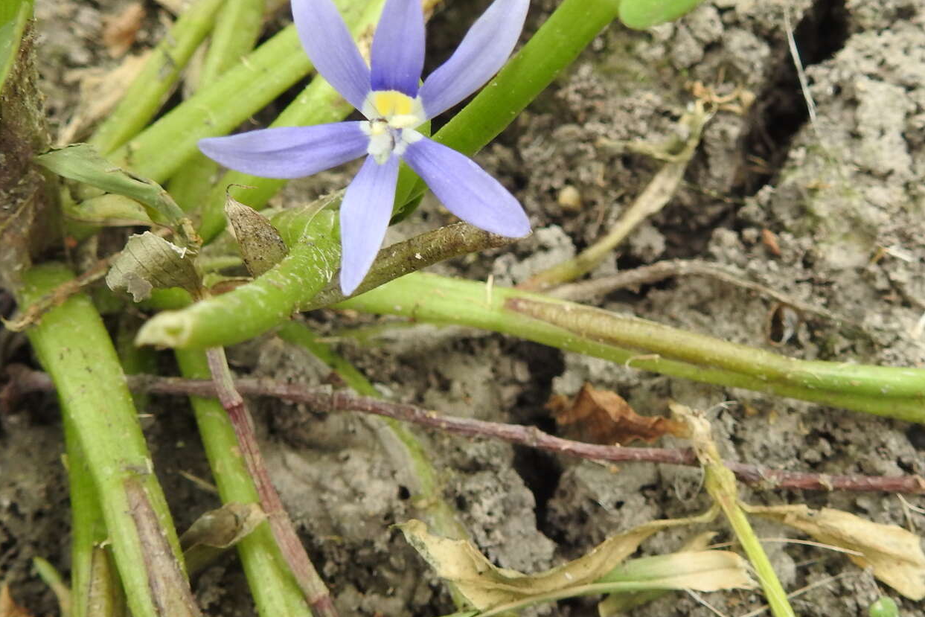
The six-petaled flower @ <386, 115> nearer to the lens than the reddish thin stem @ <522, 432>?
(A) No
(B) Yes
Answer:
B
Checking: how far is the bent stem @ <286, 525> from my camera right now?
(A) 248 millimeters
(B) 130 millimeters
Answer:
B
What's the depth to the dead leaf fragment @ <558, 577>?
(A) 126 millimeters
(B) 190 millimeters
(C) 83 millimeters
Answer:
A
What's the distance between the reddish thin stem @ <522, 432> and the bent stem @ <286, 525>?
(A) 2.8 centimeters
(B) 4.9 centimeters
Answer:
A
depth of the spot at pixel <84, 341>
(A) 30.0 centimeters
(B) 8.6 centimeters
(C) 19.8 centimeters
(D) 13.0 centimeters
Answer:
D
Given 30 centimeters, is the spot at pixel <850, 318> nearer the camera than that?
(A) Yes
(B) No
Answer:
A
